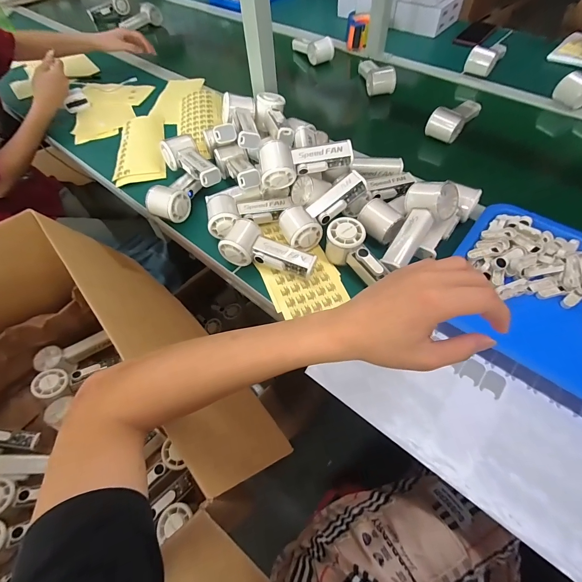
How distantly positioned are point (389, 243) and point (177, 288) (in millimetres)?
766

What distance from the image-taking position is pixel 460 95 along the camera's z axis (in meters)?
0.863

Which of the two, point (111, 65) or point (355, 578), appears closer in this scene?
point (355, 578)

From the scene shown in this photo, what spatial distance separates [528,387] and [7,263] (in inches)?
33.54

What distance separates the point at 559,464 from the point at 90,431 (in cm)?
47.9

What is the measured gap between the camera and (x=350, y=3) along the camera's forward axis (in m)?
1.074

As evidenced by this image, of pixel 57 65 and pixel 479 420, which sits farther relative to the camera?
pixel 57 65

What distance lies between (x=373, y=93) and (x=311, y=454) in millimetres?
1082

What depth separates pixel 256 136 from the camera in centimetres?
56.7

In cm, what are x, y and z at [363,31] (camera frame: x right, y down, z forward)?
(21.1, -75.8, 92.3)

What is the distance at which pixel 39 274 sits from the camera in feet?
2.037

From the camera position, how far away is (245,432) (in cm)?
38.6

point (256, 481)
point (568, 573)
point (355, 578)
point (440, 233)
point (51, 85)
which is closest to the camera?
point (568, 573)

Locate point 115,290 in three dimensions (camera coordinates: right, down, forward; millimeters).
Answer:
(-260, 0, 467)

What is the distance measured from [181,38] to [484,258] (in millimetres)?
2274

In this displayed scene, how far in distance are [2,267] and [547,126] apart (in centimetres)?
122.1

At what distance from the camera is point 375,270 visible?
0.453m

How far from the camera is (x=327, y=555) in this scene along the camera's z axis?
0.432 meters

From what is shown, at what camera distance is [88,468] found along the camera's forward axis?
22.3cm

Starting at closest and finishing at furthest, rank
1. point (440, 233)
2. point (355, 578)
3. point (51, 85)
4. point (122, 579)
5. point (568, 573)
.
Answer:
point (122, 579)
point (568, 573)
point (355, 578)
point (440, 233)
point (51, 85)

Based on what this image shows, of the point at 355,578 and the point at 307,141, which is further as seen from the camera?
the point at 307,141

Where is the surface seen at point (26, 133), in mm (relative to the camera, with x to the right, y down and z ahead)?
(-626, -372, 746)

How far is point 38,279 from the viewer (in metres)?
0.623
